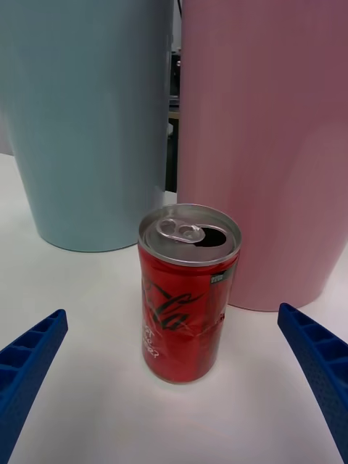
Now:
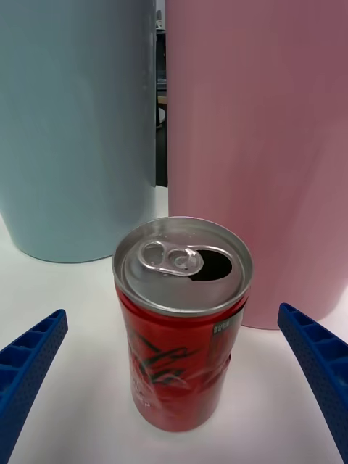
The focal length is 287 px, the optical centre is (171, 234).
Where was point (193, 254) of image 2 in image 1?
[197, 229]
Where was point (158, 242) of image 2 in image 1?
[171, 220]
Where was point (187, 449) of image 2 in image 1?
[187, 396]
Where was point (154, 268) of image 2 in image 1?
[168, 236]
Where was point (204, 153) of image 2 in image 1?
[208, 157]
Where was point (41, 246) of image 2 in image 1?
[65, 236]
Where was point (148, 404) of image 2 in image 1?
[157, 354]
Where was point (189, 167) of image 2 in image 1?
[196, 169]
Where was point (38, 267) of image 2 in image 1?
[61, 255]
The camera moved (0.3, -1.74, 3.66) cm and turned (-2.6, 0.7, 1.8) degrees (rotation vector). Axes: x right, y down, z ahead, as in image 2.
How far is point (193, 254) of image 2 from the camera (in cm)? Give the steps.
Same point in image 1: (197, 229)
Lens distortion: small
Corrected for the turn = (197, 229) rotated by (2.6, -0.7, -1.8) degrees = (193, 215)
Disparity in y = 215 - 254 = -39 px
Pixels from centre = 215 - 234 = -19 px
Depth = (focal length * move down - pixels from centre * move ahead) / disparity = (287 * (-1.74) - (-19) * 3.66) / (-39) = (-499.38 - (-69.54)) / (-39) = -429.84 / (-39) = 11.0 cm
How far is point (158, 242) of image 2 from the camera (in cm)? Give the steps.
Same point in image 1: (171, 220)
Lens distortion: small
Corrected for the turn = (171, 220) rotated by (2.6, -0.7, -1.8) degrees = (167, 207)
Disparity in y = 207 - 242 = -35 px
Pixels from centre = 207 - 234 = -27 px
Depth = (focal length * move down - pixels from centre * move ahead) / disparity = (287 * (-1.74) - (-27) * 3.66) / (-35) = (-499.38 - (-98.82)) / (-35) = -400.56 / (-35) = 11.4 cm
